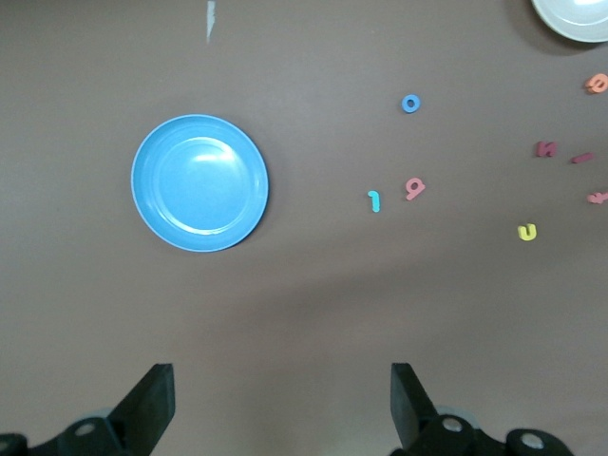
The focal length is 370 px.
**Let me know the depth of point (x=330, y=36). No need to be exact. Say it as you would aloud.**
five hundred sixteen millimetres

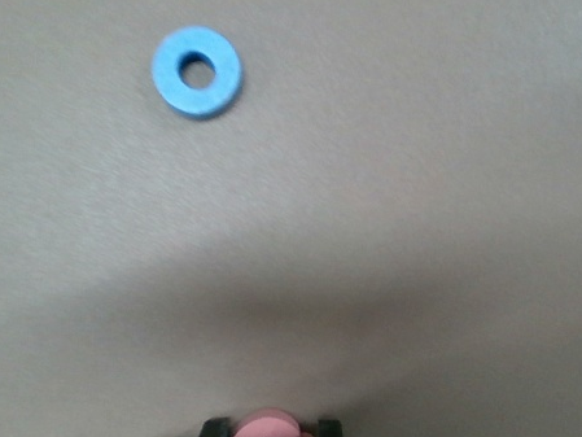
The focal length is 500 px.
**Let me know the depth of point (x=162, y=123). No need to be exact. Say it as you would aloud.**
one hundred fifty-six millimetres

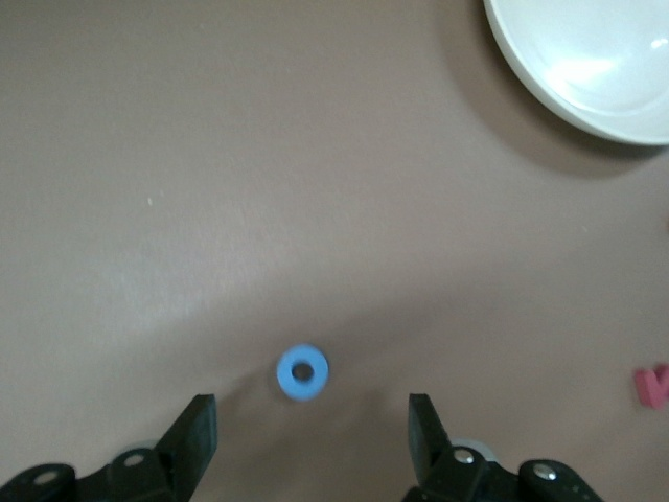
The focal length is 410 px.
**Let me know the depth of point (x=338, y=297). No need to be exact. Say it as you would aloud.**
two hundred sixteen millimetres

